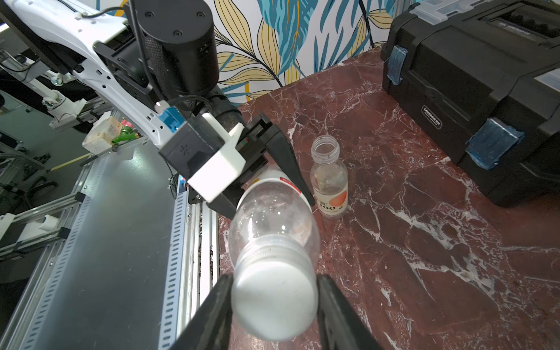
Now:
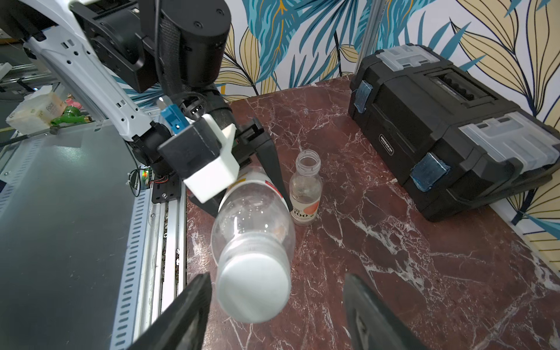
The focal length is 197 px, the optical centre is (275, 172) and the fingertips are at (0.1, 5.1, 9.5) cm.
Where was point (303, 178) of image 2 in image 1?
[324, 168]
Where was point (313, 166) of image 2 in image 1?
[330, 153]
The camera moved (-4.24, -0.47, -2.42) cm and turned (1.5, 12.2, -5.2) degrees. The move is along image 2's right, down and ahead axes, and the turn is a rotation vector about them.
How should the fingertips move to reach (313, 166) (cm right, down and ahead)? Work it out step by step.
Same point in image 1: (330, 153)
Lens distortion: small
Without the rotation = (330, 153) rotated by (-1.5, -12.2, 5.2) degrees = (288, 162)
Shift in x = 288 - 313 = -25 px
Pixels from centre = 288 - 275 = 13 px
Depth = (focal length · move right - pixels from centre · move ahead) / shift = (197 · (-4.24) - 13 · (-2.42)) / (-25) = (-835.28 - (-31.46)) / (-25) = -803.82 / (-25) = 32.2 cm
Right of the camera ≈ 6.4 cm
Down from the camera ≈ -0.8 cm
From the fingertips = (right, down, depth) - fingertips = (6.4, -0.8, 32.2) - (0.1, 5.1, 9.5) = (6.3, -5.9, 22.7) cm
Between the fingers? no
